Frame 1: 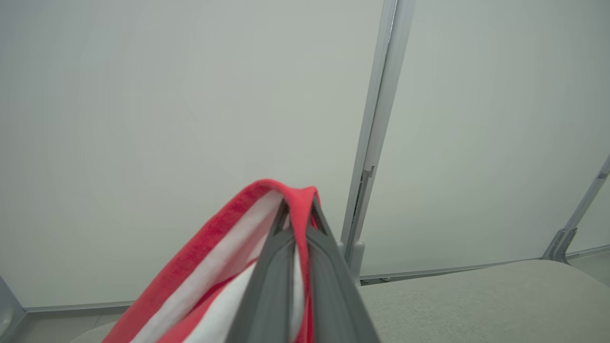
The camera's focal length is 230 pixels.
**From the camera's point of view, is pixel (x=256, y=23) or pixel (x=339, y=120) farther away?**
Pixel (x=339, y=120).

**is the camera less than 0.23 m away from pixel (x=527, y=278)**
No.

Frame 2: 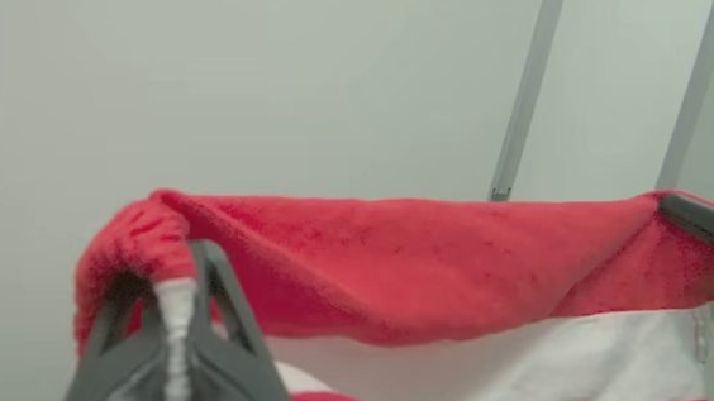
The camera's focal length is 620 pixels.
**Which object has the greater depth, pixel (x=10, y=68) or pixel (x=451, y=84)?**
Pixel (x=451, y=84).

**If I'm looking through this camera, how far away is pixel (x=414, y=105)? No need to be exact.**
1.04 m.

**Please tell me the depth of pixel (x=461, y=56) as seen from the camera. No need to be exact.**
1.09 m.

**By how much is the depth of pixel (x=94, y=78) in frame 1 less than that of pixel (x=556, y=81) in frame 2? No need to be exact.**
0.88 m.

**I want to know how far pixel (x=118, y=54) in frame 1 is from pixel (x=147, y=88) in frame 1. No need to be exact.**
0.07 m.

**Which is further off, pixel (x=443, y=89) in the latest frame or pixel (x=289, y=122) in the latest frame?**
Pixel (x=443, y=89) in the latest frame.

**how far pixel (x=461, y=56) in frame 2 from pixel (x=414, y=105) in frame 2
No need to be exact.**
0.12 m.

